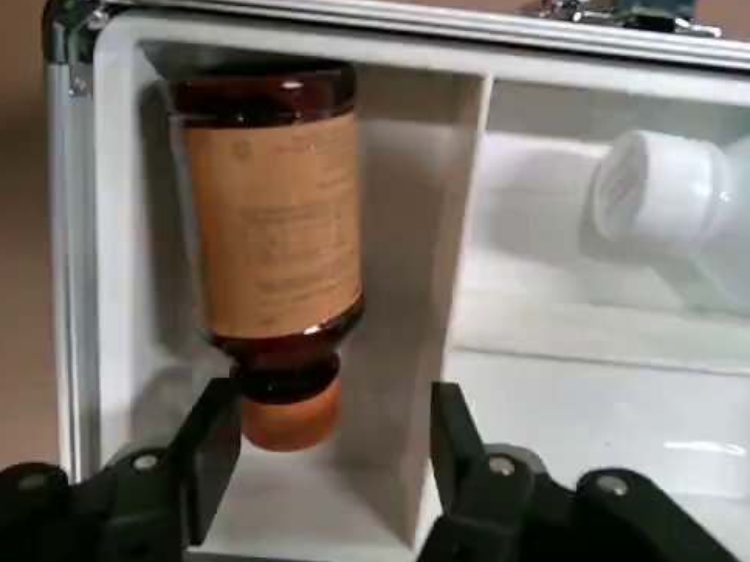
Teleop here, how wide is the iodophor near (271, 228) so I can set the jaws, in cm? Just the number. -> 3.6
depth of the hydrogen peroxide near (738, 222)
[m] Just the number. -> 0.139
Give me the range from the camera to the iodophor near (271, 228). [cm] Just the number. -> 12.5
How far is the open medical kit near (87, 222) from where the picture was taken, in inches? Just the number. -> 5.4
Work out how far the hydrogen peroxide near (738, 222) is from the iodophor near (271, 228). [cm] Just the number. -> 10.7
